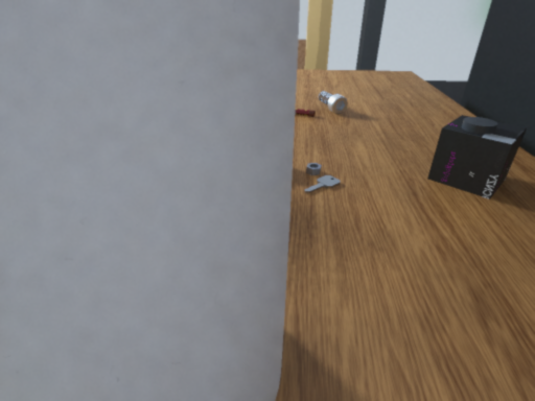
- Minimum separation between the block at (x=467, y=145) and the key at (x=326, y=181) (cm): 10 centimeters
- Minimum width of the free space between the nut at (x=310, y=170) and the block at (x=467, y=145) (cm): 12 centimeters
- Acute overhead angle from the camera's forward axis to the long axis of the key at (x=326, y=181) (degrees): 52°
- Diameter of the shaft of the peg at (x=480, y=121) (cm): 3 centimeters
